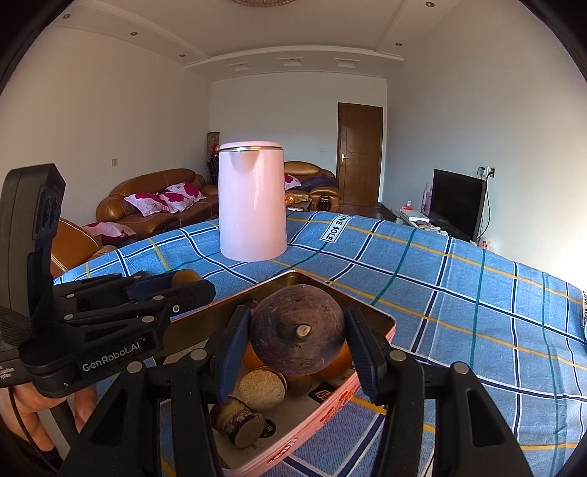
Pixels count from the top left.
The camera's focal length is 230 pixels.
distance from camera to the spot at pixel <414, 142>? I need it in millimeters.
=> Roughly 2460 millimeters.
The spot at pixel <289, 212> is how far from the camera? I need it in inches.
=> Roughly 22.3 inches.
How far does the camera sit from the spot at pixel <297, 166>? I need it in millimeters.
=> Roughly 3700 millimeters.
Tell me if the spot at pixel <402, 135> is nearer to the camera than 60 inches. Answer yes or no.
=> No.
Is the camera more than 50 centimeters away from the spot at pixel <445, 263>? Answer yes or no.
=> No.
